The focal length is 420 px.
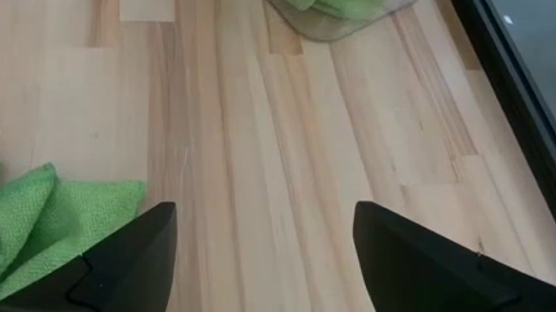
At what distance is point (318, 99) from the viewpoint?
313 mm

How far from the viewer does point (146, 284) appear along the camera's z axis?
0.077 m

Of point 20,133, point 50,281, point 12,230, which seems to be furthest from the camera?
point 20,133

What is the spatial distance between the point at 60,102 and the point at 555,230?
1.134ft

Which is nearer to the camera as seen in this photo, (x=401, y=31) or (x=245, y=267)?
(x=245, y=267)

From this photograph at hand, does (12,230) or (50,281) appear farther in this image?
(12,230)

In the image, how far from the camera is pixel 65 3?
0.971ft

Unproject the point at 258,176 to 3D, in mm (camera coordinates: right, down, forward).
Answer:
(-13, 13, 272)

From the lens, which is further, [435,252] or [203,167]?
[203,167]

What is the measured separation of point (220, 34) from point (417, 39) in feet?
0.550

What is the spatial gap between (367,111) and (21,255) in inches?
9.54

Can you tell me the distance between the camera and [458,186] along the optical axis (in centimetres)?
30.8

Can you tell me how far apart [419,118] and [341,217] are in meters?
0.108

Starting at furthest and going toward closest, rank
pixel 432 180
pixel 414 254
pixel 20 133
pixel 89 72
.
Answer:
pixel 432 180 > pixel 89 72 > pixel 20 133 > pixel 414 254

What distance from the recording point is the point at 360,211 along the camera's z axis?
107 millimetres

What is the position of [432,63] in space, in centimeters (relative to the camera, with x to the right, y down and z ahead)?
(12.6, -7.6, 35.8)

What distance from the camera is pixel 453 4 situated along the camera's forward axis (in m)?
0.397

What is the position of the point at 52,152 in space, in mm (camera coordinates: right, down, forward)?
(-137, -2, 244)

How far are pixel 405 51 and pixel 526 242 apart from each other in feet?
0.545

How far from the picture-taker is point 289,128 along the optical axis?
0.295 m

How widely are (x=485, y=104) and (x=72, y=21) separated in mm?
323

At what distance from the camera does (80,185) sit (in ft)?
0.717

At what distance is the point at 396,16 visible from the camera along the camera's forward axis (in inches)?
14.76
